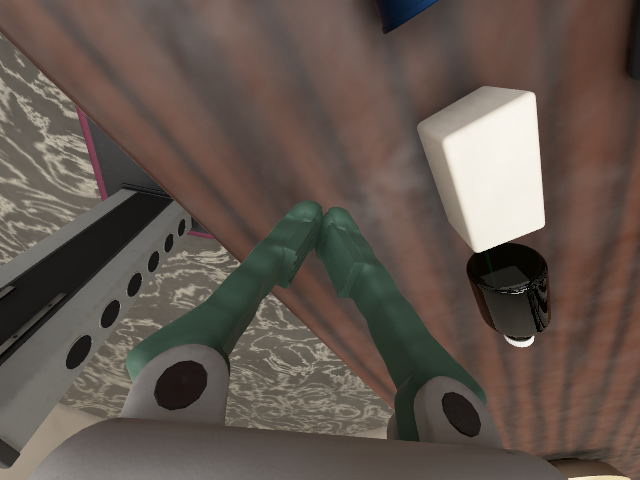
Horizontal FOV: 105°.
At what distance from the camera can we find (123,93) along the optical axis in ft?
0.554

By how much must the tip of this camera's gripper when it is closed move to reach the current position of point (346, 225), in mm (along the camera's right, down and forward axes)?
(13, 1, -17)

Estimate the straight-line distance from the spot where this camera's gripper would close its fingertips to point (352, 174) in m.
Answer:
0.087

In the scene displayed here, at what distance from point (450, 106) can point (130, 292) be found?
67.2cm

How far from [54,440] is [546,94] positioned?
3521 mm

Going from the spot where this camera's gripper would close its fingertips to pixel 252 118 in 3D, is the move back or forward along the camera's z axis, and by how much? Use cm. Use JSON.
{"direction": "forward", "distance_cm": 4.3}

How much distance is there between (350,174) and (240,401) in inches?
102.83

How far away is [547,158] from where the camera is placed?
0.652 ft

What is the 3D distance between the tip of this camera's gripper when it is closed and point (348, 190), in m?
0.088

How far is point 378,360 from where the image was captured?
37.2cm

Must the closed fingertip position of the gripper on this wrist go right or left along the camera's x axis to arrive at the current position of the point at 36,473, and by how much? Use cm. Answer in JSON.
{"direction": "left", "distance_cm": 3.4}

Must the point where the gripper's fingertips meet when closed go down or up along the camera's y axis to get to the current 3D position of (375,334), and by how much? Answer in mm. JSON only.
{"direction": "down", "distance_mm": 43}

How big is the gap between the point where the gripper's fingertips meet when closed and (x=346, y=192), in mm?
88

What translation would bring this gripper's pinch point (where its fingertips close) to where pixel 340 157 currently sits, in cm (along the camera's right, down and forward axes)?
(1.7, -5.8, 6.0)

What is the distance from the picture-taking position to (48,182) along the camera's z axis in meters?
1.012

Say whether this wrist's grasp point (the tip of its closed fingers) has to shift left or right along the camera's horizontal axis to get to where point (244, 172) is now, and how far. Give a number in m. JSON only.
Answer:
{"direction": "left", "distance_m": 0.061}

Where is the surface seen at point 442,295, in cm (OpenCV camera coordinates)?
(14.4, 6.5, 29.1)

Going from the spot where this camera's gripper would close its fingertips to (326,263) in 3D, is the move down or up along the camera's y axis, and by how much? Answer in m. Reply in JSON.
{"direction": "down", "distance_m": 0.019}

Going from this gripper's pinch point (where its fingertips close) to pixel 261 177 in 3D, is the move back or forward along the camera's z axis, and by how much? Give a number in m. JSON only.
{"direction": "forward", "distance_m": 0.069}

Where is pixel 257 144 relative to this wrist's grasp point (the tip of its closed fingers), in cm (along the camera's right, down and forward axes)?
(-4.7, -6.5, 5.4)
